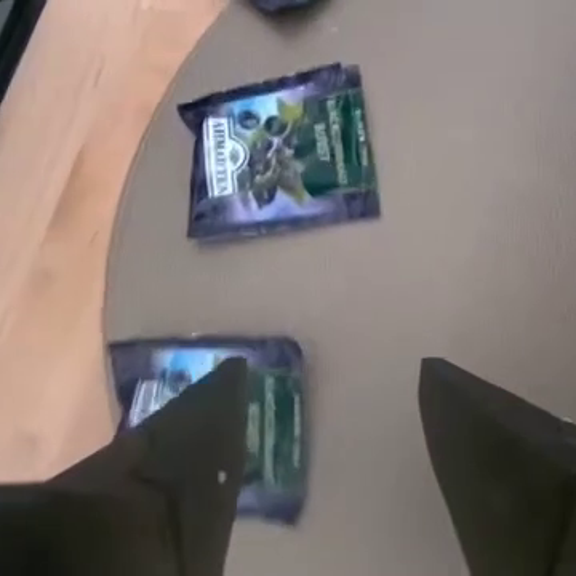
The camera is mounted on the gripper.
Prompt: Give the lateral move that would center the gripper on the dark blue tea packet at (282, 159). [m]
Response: 0.014 m left.

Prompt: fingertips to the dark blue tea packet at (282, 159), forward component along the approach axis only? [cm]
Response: 11.6 cm.

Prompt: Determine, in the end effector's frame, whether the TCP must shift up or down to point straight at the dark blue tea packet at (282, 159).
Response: Up.

